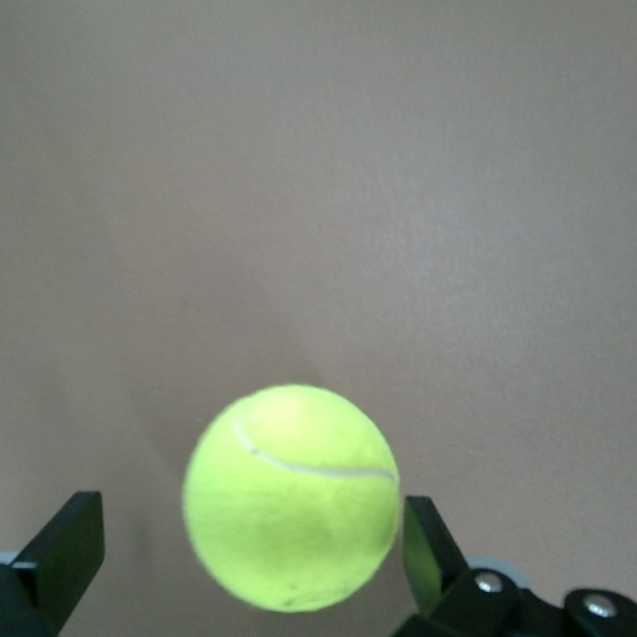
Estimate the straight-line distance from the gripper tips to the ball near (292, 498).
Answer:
It measures 0.022 m.
